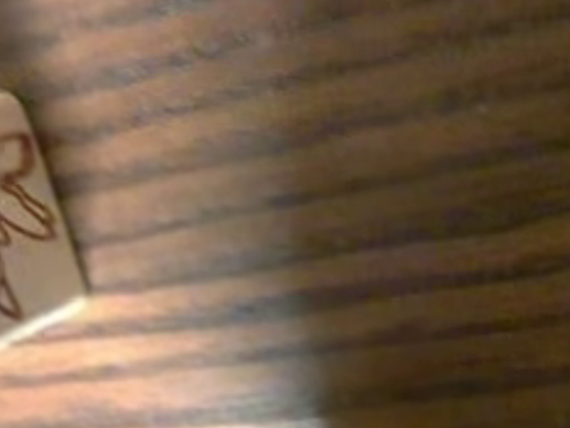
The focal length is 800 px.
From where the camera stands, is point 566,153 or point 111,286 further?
point 111,286

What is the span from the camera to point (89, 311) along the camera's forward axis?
0.375 feet

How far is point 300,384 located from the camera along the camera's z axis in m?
0.105

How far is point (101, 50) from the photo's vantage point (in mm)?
106

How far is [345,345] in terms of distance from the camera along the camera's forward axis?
0.102m

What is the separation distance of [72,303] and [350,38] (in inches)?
1.97

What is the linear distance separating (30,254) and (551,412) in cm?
6.7

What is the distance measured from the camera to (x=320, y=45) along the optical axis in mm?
96

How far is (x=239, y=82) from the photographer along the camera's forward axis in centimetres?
10.1

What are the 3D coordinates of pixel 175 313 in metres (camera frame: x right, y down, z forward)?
(-0.014, 0.013, 0.110)

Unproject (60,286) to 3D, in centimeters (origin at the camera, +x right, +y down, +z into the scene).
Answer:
(-2.8, 1.0, 10.9)

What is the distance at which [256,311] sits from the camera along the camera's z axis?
0.346 feet

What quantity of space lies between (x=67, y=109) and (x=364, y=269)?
44 mm

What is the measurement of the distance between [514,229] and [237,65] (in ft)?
0.128

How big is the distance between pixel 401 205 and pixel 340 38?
21 millimetres

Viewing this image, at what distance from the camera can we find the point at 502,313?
9.4 cm

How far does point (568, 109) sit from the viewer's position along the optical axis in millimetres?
87

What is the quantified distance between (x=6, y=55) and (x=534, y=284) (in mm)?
73

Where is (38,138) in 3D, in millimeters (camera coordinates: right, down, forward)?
(-31, -10, 112)
